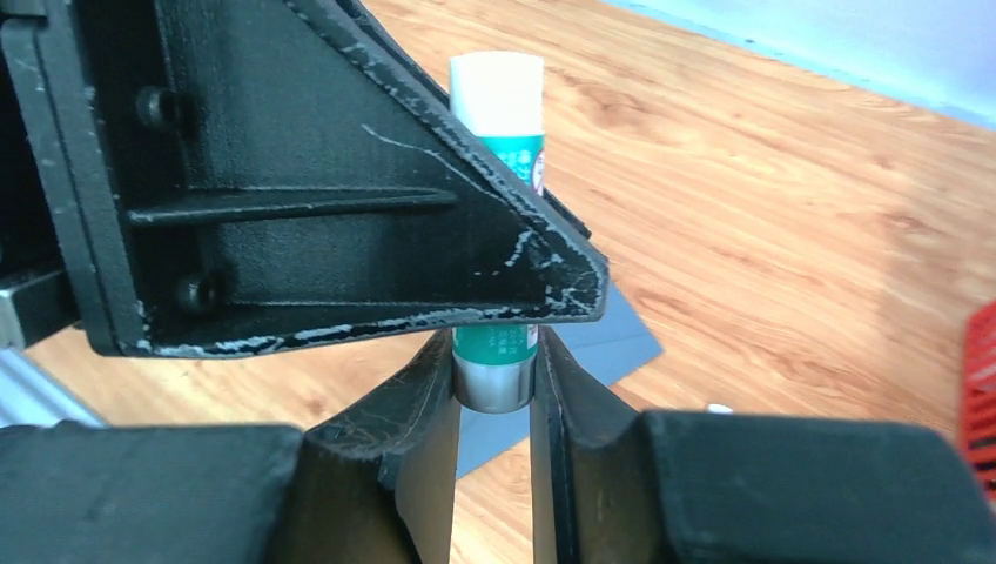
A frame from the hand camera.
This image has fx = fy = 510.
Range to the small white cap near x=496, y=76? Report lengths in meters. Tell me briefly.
Roughly 0.089 m.
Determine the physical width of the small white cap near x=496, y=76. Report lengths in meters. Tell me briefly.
Roughly 0.017 m.
